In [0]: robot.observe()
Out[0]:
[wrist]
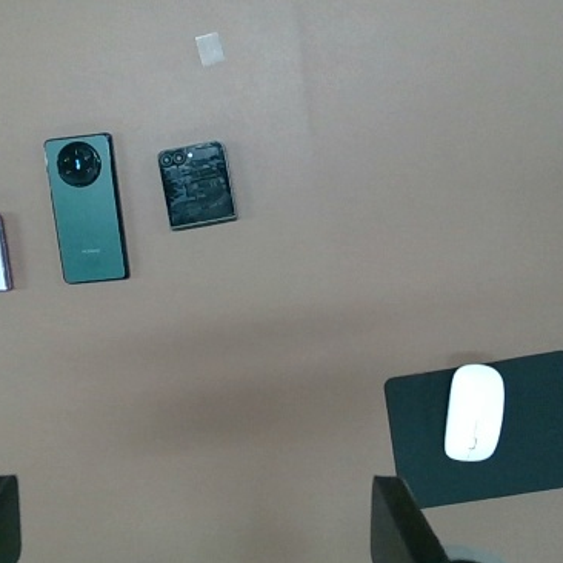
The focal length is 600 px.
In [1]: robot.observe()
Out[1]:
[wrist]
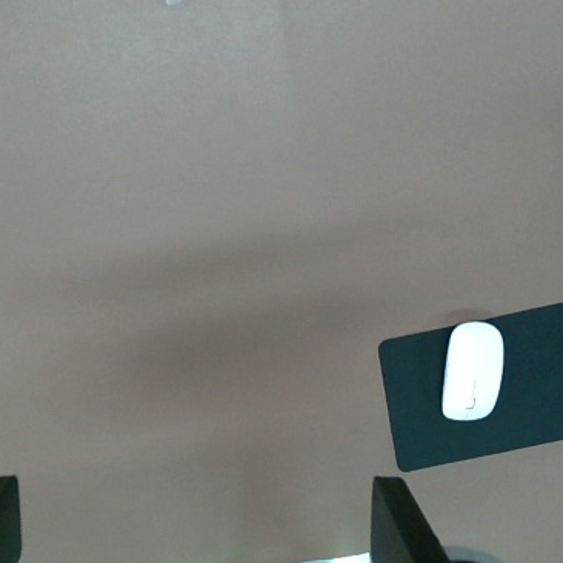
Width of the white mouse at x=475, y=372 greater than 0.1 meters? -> No.
